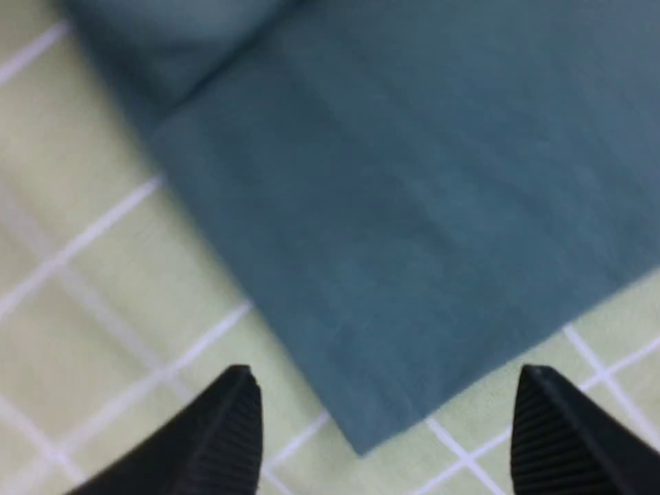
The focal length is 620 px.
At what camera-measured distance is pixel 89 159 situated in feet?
0.518

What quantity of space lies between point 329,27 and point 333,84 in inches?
0.50

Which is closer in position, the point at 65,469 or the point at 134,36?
the point at 134,36

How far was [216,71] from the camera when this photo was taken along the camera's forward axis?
0.149m

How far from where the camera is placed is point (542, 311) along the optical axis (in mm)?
165

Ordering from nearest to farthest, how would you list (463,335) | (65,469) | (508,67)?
(508,67) → (463,335) → (65,469)

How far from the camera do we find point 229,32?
14.6 centimetres

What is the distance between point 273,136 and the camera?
153 mm

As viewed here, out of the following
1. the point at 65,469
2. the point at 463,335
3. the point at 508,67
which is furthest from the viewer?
the point at 65,469

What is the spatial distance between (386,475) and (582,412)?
106 mm

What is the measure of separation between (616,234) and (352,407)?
3.40 inches

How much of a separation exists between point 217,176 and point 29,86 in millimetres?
47

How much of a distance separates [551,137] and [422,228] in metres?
0.039

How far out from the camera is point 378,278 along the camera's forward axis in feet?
0.538

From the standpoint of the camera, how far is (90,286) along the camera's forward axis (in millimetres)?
169

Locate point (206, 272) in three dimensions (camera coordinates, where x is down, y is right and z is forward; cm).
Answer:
(0.7, -3.2, 16.7)

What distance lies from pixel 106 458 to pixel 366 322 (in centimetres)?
8.8

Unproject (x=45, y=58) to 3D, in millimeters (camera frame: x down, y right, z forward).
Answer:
(-44, -66, 150)

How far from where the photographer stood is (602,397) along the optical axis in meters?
0.174

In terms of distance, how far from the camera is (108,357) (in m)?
0.176

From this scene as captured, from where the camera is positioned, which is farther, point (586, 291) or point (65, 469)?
point (65, 469)

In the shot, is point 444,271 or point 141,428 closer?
point 444,271

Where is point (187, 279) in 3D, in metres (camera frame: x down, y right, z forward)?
(0.008, -0.038, 0.168)
